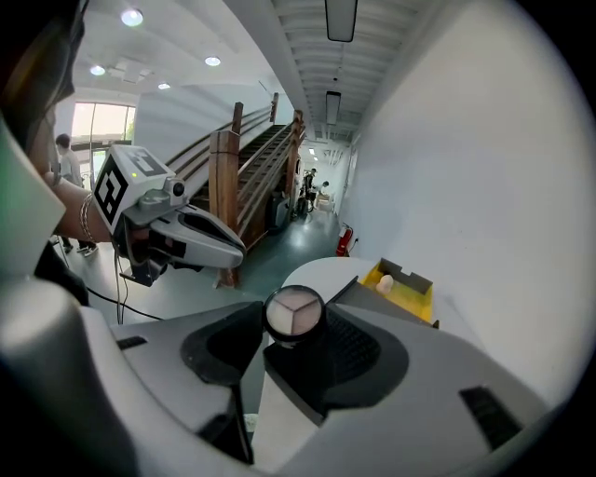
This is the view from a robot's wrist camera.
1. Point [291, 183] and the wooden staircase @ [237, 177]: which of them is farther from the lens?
Point [291, 183]
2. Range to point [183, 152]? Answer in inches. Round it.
Around 64 in
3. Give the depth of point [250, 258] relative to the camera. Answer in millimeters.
Around 1769 mm
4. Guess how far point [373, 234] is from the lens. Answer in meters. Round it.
Around 1.23 m
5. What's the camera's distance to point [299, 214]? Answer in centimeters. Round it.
Around 355 cm
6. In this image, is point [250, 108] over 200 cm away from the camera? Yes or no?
Yes
